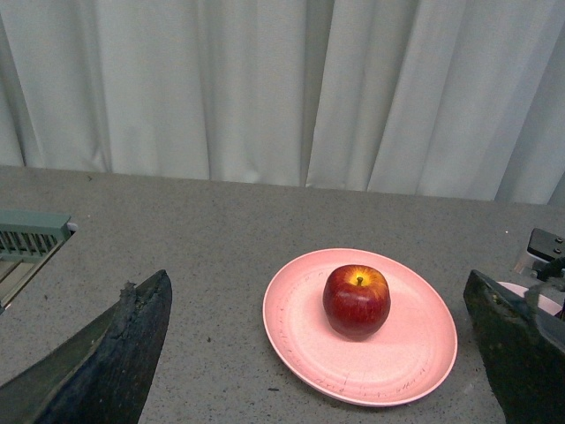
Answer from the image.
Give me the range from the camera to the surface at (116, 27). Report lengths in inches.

Roughly 23.0 in.

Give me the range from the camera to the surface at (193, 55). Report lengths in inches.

Roughly 23.8 in.

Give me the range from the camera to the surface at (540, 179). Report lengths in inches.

Roughly 27.7 in.

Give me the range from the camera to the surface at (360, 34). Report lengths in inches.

Roughly 22.2 in.

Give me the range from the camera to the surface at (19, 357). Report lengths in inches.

Roughly 15.1 in.

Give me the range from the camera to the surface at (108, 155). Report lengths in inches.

Roughly 29.3 in.

